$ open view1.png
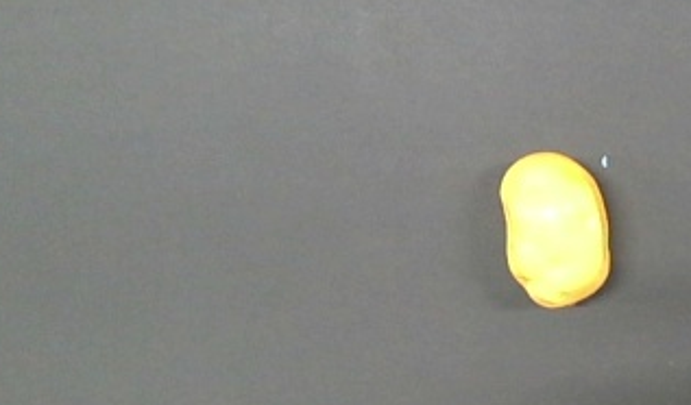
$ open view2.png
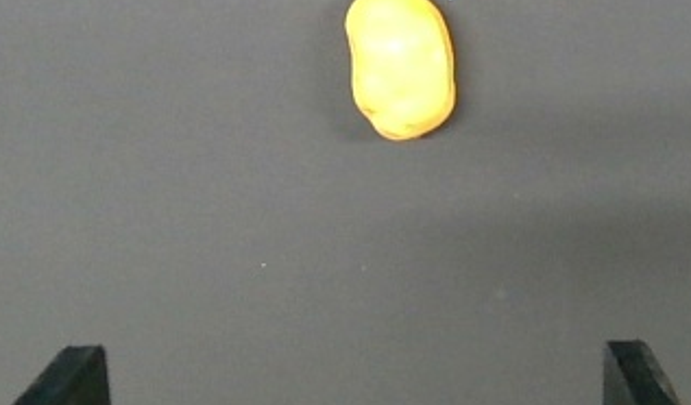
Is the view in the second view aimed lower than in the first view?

yes

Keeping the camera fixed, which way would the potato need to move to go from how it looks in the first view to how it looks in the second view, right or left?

left

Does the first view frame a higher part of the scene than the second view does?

yes

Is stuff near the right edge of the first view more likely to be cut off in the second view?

no

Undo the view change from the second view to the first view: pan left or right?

right

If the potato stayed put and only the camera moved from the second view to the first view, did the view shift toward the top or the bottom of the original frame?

the top

